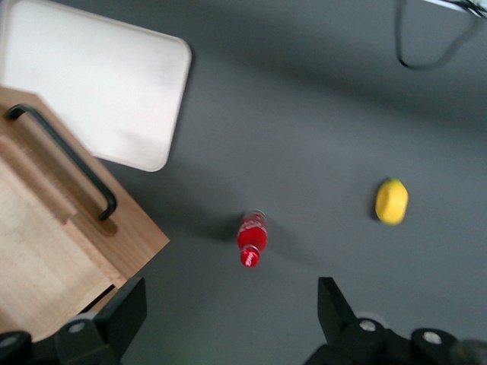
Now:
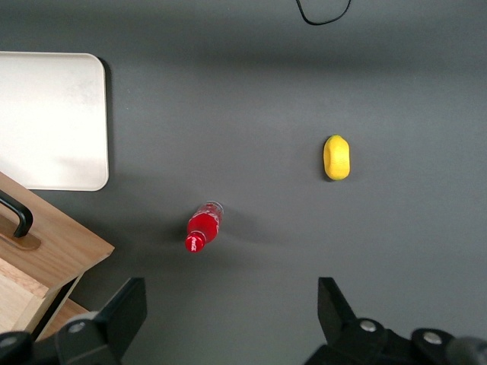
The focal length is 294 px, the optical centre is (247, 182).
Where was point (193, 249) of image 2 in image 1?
[248, 264]
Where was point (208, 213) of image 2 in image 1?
[260, 226]
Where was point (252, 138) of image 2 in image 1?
[314, 161]
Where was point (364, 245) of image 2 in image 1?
[390, 288]
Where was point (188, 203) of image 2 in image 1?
[235, 206]
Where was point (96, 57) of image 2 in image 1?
[186, 43]
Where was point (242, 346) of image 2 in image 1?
[248, 349]
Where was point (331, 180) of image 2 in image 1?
[379, 221]
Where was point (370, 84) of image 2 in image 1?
[444, 138]
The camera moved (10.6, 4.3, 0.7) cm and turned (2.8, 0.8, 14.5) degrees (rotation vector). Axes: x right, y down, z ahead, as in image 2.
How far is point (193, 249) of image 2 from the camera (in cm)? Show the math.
Same point in image 1: (248, 264)
Lens distortion: small
Without the rotation = (248, 264) rotated by (-2.8, -0.8, -14.5) degrees = (267, 277)
Shift in x = 267 - 193 = 74 px
Pixels from centre = 267 - 247 = 20 px
Depth = (focal length × move right - pixels from centre × move ahead) / shift = (294 × 10.6 - 20 × 0.7) / 74 = (3116.4 - 14) / 74 = 3102.4 / 74 = 41.9 cm
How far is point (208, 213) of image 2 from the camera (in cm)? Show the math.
Same point in image 1: (260, 226)
Lens distortion: small
Without the rotation = (260, 226) rotated by (-2.8, -0.8, -14.5) degrees = (269, 236)
Shift in x = 269 - 208 = 61 px
Pixels from centre = 269 - 247 = 22 px
Depth = (focal length × move right - pixels from centre × move ahead) / shift = (294 × 10.6 - 22 × 0.7) / 61 = (3116.4 - 15.4) / 61 = 3101 / 61 = 50.8 cm
